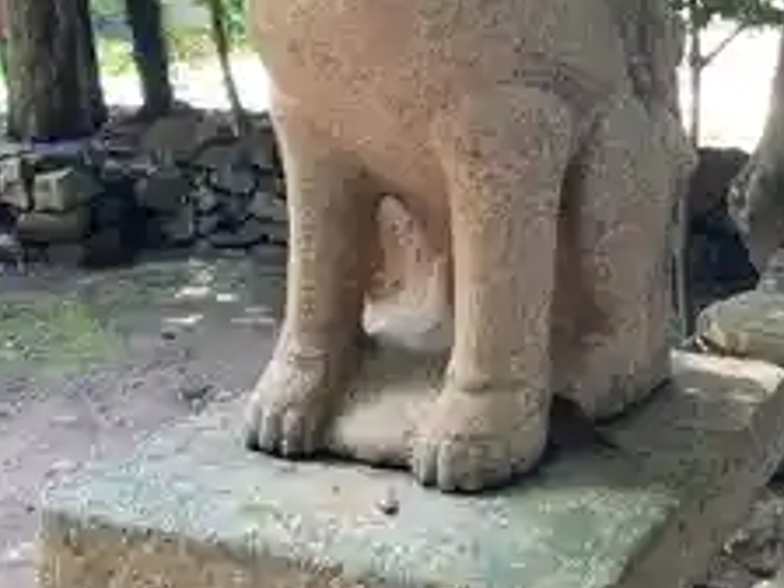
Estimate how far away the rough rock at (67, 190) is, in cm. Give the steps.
Edges: (30, 188), (96, 188)
Actual size ~ 26.4 cm
Size in pixels = 96 - 30 = 66 px
Focal length ~ 1560 px
Depth = focal length * actual size / size in pixels = 1560 * 26.4 / 66 = 624.0 cm
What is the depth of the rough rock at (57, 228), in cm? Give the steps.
Edges: (15, 229), (90, 222)
Actual size ~ 30.0 cm
Size in pixels = sqrt((90 - 15)**2 + (229 - 222)**2) = 75 px
Depth = focal length * actual size / size in pixels = 1560 * 30.0 / 75 = 624.0 cm
